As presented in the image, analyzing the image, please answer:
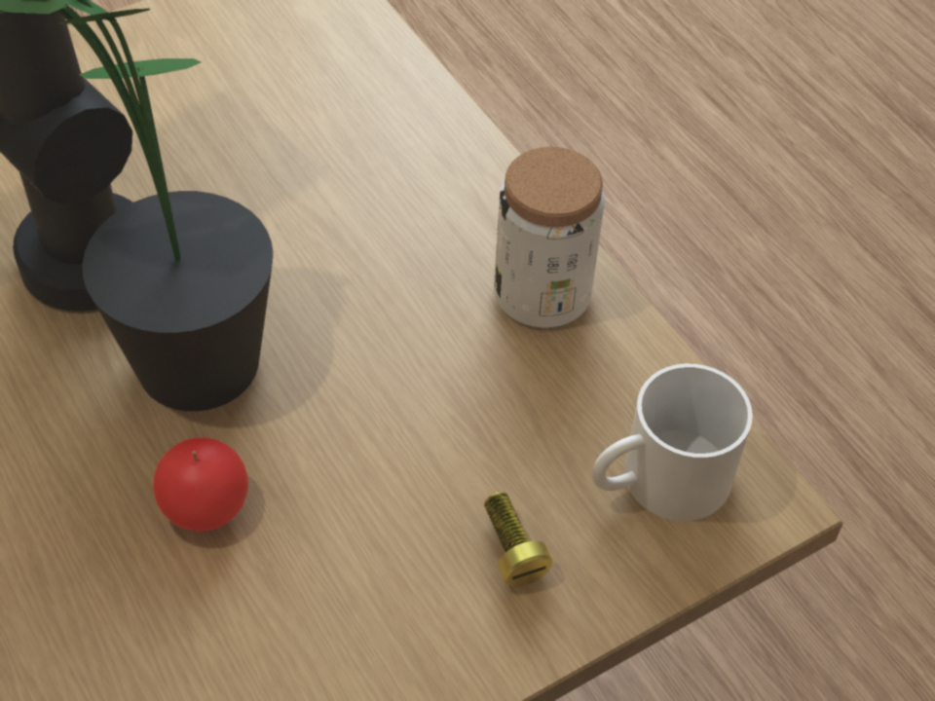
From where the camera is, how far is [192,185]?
129.7 centimetres

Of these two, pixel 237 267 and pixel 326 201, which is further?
pixel 326 201

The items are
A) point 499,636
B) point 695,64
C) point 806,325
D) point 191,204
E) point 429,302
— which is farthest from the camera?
point 695,64

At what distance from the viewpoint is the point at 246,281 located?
3.504 feet

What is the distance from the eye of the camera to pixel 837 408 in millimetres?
2120

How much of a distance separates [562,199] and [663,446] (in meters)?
0.21

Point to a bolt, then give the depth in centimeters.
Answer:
(516,545), 105.0 centimeters

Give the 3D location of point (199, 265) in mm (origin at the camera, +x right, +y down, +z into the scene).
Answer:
(-196, -62, 1076)

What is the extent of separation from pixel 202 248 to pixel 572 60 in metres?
1.58

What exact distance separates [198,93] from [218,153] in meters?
0.08

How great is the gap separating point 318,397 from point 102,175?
237mm

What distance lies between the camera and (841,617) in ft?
6.28

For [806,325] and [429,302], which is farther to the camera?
[806,325]

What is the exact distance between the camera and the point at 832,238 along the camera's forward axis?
7.623 ft

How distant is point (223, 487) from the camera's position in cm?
104.4

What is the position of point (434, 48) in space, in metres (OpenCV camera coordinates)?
(-0.057, -0.528, 2.575)

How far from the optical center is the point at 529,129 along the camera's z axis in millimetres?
2457

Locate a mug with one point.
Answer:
[688,424]

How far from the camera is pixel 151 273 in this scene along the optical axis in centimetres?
107.1
